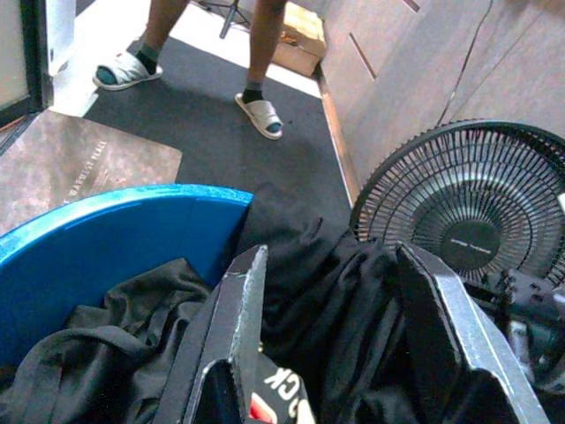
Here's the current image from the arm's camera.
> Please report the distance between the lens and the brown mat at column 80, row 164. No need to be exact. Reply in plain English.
From where the picture was taken, the brown mat at column 80, row 164 is about 86cm away.
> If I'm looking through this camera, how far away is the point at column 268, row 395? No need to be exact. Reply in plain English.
Measured from the camera, the point at column 268, row 395 is 26cm away.
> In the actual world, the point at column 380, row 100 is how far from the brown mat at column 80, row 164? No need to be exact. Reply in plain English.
The straight-line distance between the point at column 380, row 100 and the brown mat at column 80, row 164 is 94cm.
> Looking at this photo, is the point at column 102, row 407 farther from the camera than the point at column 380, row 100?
No
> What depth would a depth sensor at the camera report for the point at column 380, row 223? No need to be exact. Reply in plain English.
The camera's distance to the point at column 380, row 223 comes out to 52cm.
